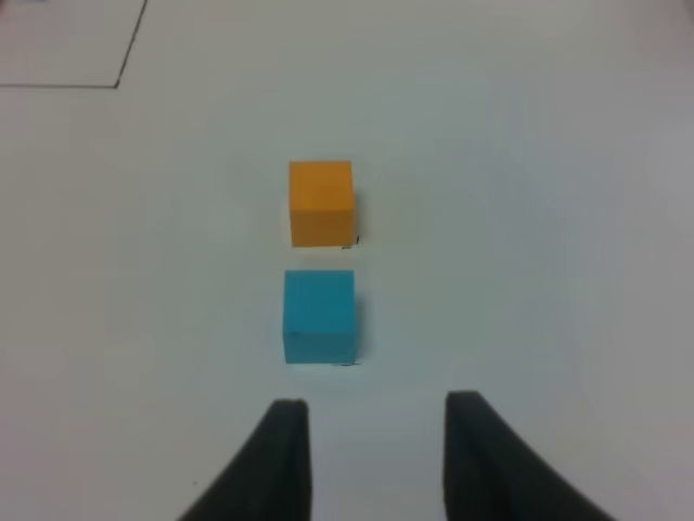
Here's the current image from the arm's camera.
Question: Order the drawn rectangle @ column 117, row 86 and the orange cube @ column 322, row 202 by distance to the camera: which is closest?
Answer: the orange cube

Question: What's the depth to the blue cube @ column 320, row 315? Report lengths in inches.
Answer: 14 in

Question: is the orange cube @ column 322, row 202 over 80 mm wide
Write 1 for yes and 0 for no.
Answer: 0

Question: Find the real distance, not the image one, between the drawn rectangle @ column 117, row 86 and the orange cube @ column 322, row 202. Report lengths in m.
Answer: 0.22 m

